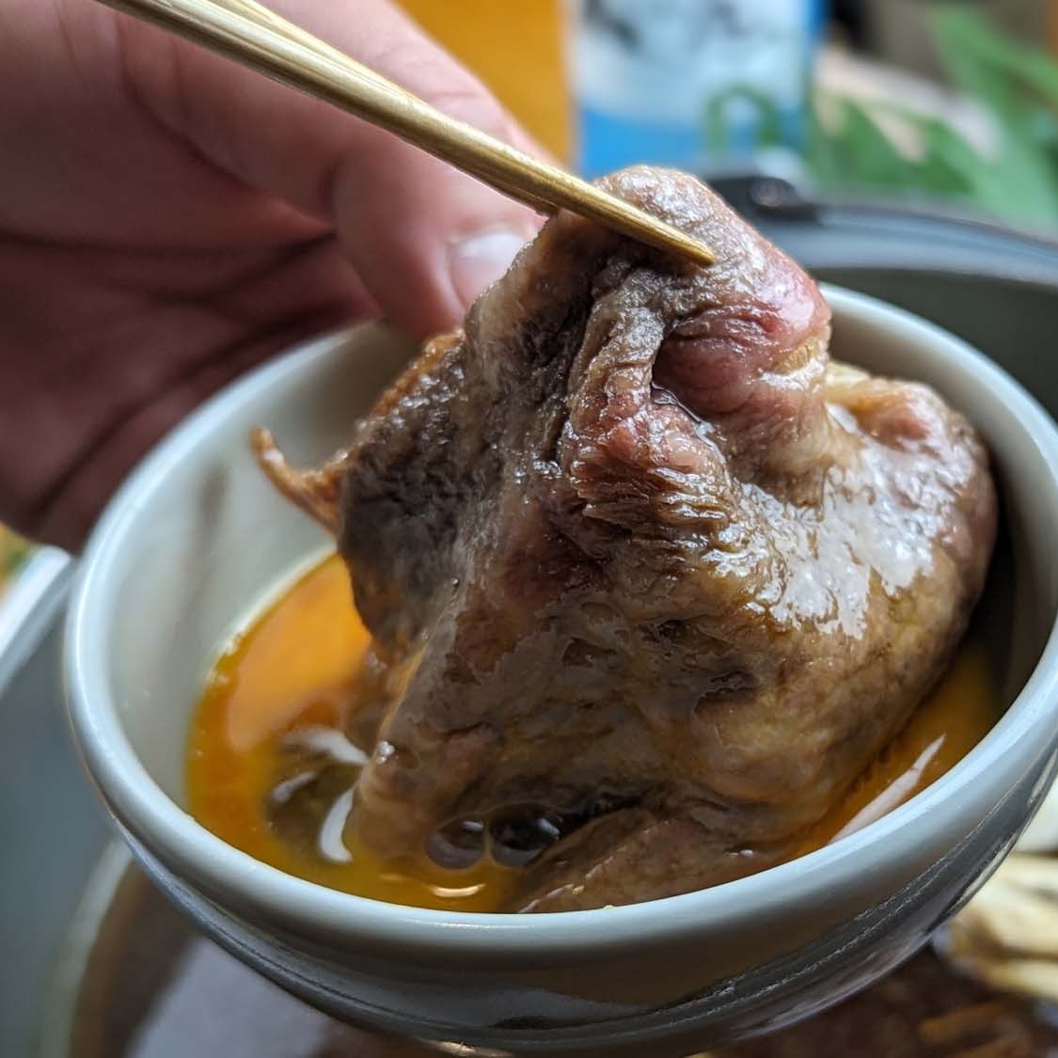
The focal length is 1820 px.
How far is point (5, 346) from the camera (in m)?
0.34
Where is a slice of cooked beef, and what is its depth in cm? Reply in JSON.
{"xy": [643, 558], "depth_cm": 20.9}
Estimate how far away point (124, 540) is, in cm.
23.7
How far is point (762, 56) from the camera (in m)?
0.52
